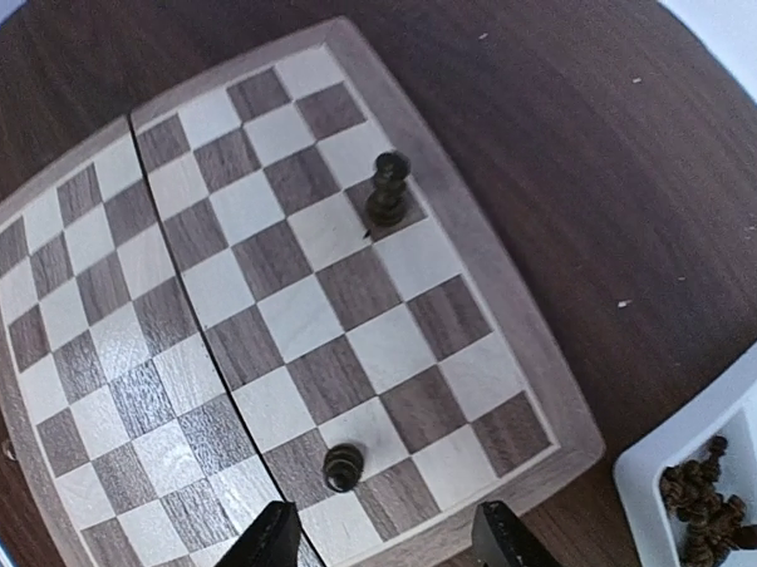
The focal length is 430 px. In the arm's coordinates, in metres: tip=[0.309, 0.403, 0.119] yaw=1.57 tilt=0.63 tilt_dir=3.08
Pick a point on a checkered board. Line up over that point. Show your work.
Checkered board: pixel (192, 297)
Spot straight below the gripper: (378, 465)
Offset right in the picture ≈ -0.085 m
Offset up in the picture ≈ 0.075 m
Picture right, in the arm's axes = (cos(yaw), sin(yaw)) = (cos(1.57), sin(1.57)) = (0.001, 1.000)
Picture up, in the arm's axes = (-sin(yaw), cos(yaw)) = (-1.000, 0.001)
Move = offset right × picture right + offset up × picture up = -0.085 × (0.001, 1.000) + 0.075 × (-1.000, 0.001) = (-0.075, -0.085) m
Target = tip + move = (0.309, 0.403) + (-0.075, -0.085) = (0.234, 0.318) m
Distance to move = √((-0.075)² + (-0.085)²) = 0.113 m
Lined up already (within 0.02 m)? 0.113 ≥ 0.02, so no
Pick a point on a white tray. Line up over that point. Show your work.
White tray: pixel (733, 408)
Spot straight below the gripper: (378, 465)
Offset right in the picture ≈ 0.190 m
Offset up in the picture ≈ 0.007 m
Picture right, in the arm's axes = (cos(yaw), sin(yaw)) = (cos(1.57), sin(1.57)) = (0.001, 1.000)
Picture up, in the arm's axes = (-sin(yaw), cos(yaw)) = (-1.000, 0.001)
Move = offset right × picture right + offset up × picture up = 0.190 × (0.001, 1.000) + 0.007 × (-1.000, 0.001) = (-0.007, 0.190) m
Target = tip + move = (0.309, 0.403) + (-0.007, 0.190) = (0.302, 0.593) m
Distance to move = √((-0.007)² + 0.190²) = 0.190 m
Lined up already (within 0.02 m)? 0.190 ≥ 0.02, so no
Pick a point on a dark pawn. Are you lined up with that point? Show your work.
Dark pawn: pixel (386, 203)
Spot straight below the gripper: (378, 465)
Offset right in the picture ≈ 0.005 m
Offset up in the picture ≈ 0.110 m
Picture right, in the arm's axes = (cos(yaw), sin(yaw)) = (cos(1.57), sin(1.57)) = (0.001, 1.000)
Picture up, in the arm's axes = (-sin(yaw), cos(yaw)) = (-1.000, 0.001)
Move = offset right × picture right + offset up × picture up = 0.005 × (0.001, 1.000) + 0.110 × (-1.000, 0.001) = (-0.110, 0.005) m
Target = tip + move = (0.309, 0.403) + (-0.110, 0.005) = (0.199, 0.408) m
Distance to move = √((-0.110)² + 0.005²) = 0.110 m
Lined up (within 0.02 m)? 0.110 ≥ 0.02, so no
